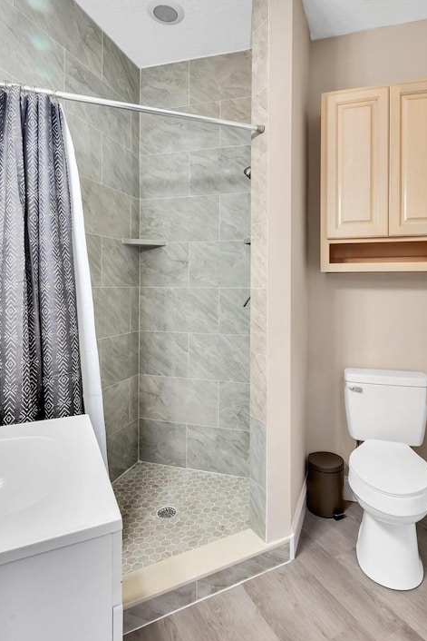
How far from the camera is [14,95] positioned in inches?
52.8

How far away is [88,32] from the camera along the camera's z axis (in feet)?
6.70

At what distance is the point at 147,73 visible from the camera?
2515mm

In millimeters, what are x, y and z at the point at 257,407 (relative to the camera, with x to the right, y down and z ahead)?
(204, 380, 1764)

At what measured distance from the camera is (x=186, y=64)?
2.39 meters

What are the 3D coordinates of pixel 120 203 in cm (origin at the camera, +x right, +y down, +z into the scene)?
(-57, -72, 239)

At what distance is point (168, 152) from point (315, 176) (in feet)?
3.22

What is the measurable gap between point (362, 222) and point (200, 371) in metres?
1.34

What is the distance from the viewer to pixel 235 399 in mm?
2476

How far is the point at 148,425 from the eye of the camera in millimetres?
2702

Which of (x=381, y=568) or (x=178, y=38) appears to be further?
(x=178, y=38)

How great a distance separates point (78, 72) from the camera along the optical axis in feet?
6.56

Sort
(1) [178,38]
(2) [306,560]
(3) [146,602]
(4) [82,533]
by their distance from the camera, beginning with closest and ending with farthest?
1. (4) [82,533]
2. (3) [146,602]
3. (2) [306,560]
4. (1) [178,38]

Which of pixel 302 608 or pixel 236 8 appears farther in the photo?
pixel 236 8

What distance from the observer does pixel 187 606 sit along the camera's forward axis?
159 cm

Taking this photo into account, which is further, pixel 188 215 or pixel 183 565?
pixel 188 215

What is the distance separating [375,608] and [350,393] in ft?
2.84

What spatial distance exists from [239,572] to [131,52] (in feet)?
9.32

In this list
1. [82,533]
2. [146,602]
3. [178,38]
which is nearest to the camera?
[82,533]

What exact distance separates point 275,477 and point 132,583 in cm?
67

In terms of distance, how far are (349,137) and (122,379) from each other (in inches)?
74.4

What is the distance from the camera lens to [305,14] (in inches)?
75.0

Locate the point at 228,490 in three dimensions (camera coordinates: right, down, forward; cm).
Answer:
(9, 98, 236)
